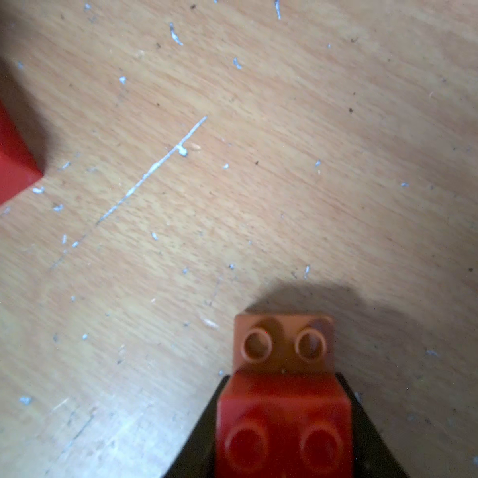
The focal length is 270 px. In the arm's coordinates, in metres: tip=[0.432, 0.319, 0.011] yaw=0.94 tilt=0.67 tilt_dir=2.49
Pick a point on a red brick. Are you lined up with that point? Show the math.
Red brick: pixel (283, 430)
Spot straight below the gripper: (277, 389)
Gap right in the picture: about 0.001 m
Gap up in the picture: about 0.001 m
Picture right, in the arm's axes = (cos(yaw), sin(yaw)) = (cos(0.94), sin(0.94)) = (0.590, 0.808)
Picture up, in the arm's axes = (-sin(yaw), cos(yaw)) = (-0.808, 0.590)
Move = gap right * picture right + gap up * picture up = 0.001 * (0.590, 0.808) + 0.001 * (-0.808, 0.590) = (0.000, 0.001) m
Goal = tip + move = (0.432, 0.319) + (0.000, 0.001) = (0.432, 0.320) m
Distance to move = sqrt(0.000^2 + 0.001^2) = 0.001 m
Lined up (within 0.02 m)? 0.001 < 0.02, so yes
